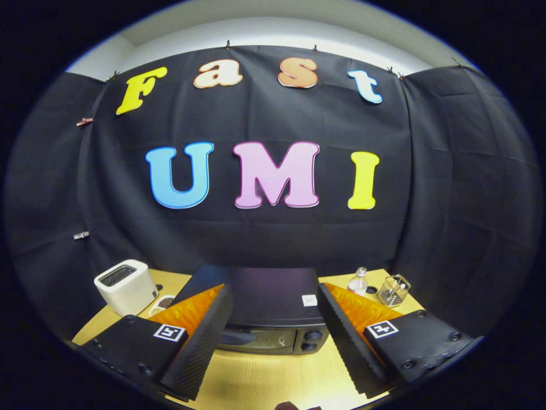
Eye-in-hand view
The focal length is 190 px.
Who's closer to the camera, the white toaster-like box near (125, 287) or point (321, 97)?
white toaster-like box near (125, 287)

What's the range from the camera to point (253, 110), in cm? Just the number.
65.0

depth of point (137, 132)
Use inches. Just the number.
25.1

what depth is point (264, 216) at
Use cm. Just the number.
73.8

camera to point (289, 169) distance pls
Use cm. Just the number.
70.3

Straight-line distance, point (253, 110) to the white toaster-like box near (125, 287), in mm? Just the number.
837

